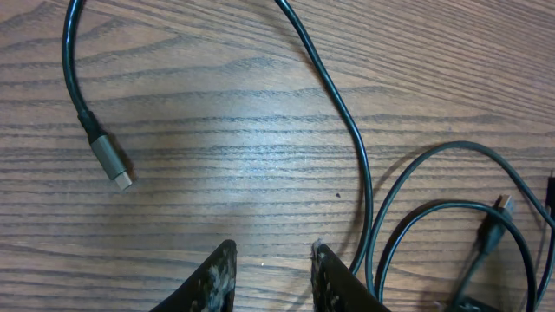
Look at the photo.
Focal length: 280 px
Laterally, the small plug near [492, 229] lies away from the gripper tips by 6.4 inches to the right.
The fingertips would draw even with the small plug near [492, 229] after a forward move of 3.7 inches.
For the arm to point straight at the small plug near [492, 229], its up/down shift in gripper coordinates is 2.7 inches down.
